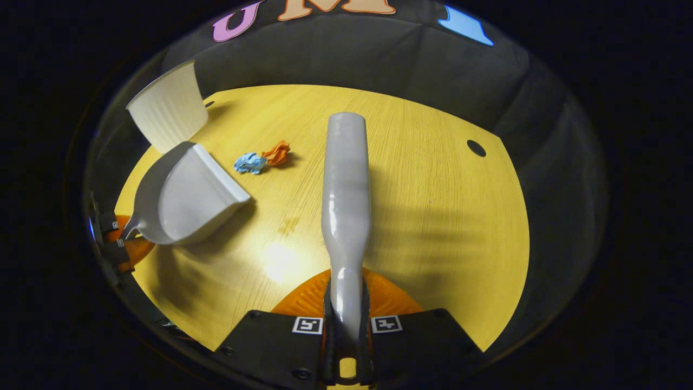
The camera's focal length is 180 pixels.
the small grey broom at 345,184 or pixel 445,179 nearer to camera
small grey broom at 345,184
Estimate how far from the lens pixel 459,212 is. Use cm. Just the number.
20.8
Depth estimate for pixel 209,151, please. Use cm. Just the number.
25.7
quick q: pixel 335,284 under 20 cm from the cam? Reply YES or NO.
YES
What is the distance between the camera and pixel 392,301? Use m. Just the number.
0.086
